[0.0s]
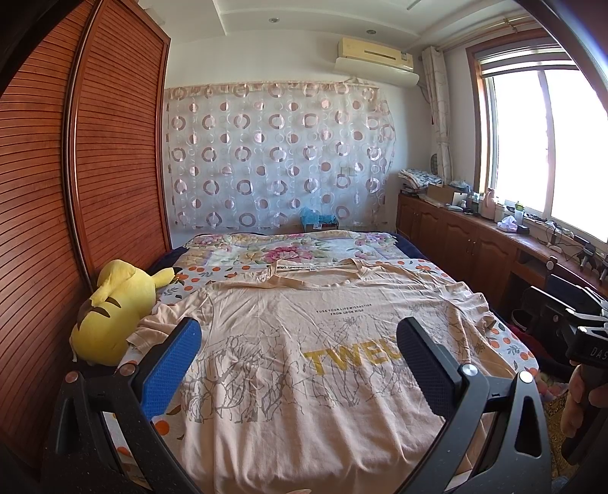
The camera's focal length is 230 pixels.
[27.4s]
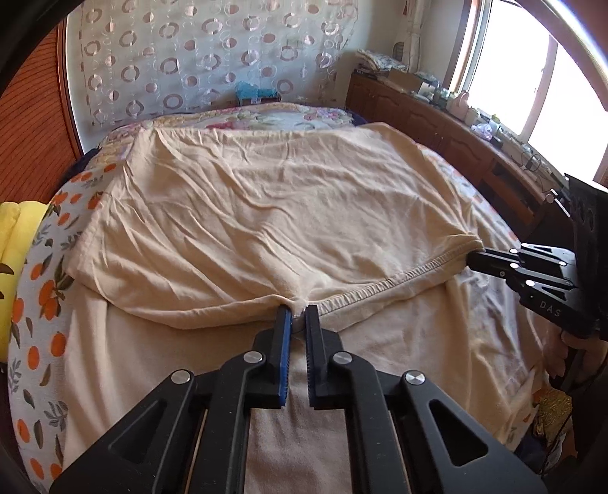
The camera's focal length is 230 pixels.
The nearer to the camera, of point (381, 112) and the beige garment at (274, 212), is the beige garment at (274, 212).
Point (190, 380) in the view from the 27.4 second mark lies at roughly 0.06 meters from the camera.
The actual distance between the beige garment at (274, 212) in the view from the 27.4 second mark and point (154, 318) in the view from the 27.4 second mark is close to 0.12 meters.
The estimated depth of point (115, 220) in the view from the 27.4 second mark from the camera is 0.15 meters.
